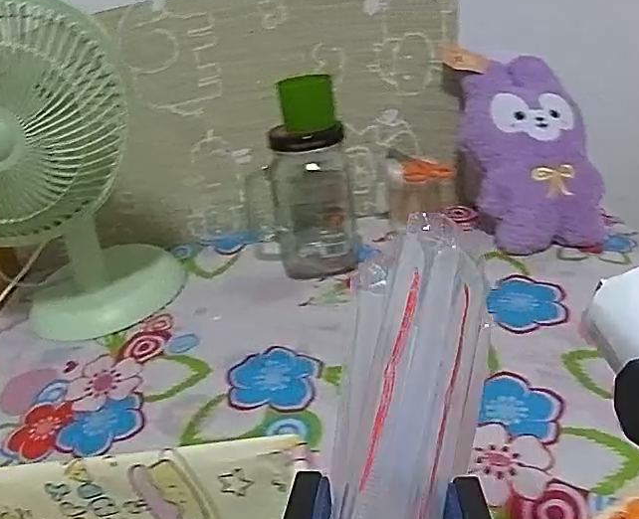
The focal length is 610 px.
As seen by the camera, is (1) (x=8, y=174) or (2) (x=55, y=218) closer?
(1) (x=8, y=174)

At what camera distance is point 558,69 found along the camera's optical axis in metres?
0.658

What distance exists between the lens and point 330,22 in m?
0.626

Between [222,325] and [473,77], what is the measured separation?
1.209 ft

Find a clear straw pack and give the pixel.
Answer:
(412, 425)

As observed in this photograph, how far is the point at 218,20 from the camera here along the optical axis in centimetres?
61.7

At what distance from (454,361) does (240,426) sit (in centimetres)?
30.5

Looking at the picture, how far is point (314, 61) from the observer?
2.110 feet

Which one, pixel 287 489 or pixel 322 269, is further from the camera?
pixel 322 269

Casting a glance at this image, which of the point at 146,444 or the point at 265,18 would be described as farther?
the point at 265,18

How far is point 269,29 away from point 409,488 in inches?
23.35

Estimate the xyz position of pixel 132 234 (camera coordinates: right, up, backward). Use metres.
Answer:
(-0.223, 0.033, -0.709)

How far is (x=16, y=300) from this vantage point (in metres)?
0.647

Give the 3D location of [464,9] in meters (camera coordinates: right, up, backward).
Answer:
(0.153, 0.280, -0.626)

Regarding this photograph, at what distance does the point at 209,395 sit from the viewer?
44.6cm

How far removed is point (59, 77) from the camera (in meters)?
0.418

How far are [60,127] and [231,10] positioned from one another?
0.263m

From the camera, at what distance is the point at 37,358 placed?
529mm
